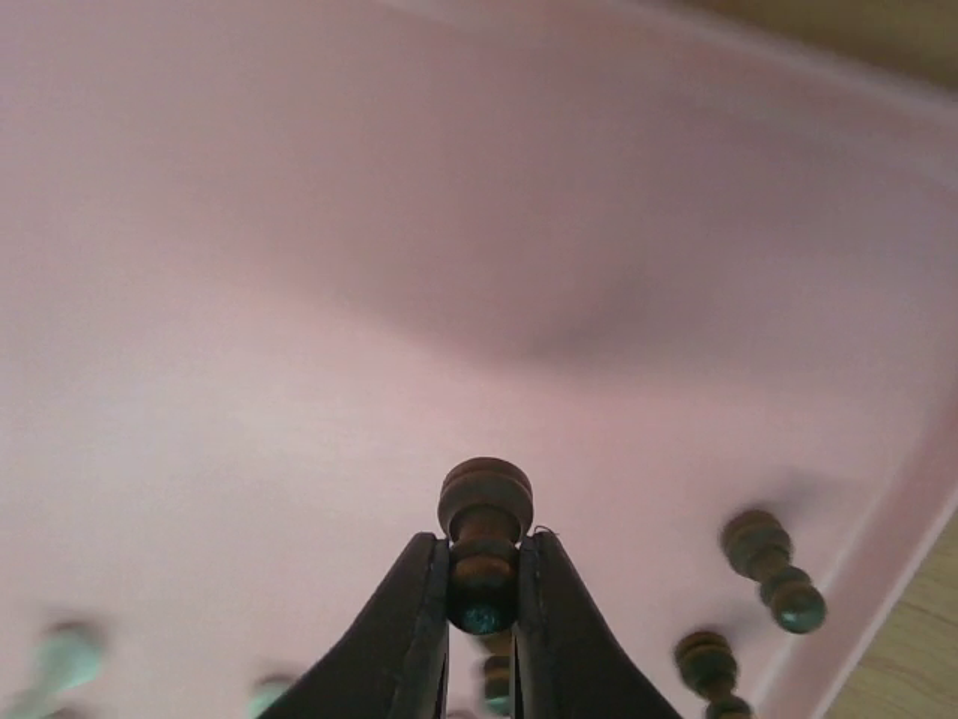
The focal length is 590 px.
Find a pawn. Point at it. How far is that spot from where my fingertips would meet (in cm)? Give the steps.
Where the fingertips would meet: pixel (485, 566), depth ≈ 9.5 cm
Pawn: pixel (707, 662), depth ≈ 14.5 cm
Ahead = object depth − fingertip depth = 14.5 − 9.5 = 5.0 cm
Right of the fingertips ≈ 5.6 cm
Down from the fingertips ≈ 4.2 cm
Straight-line distance = √(ahead² + right² + down²) = √(5.0² + 5.6² + 4.2²) = 8.6 cm
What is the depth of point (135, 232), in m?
0.12
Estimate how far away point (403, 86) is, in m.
0.11
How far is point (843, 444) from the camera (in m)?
0.13
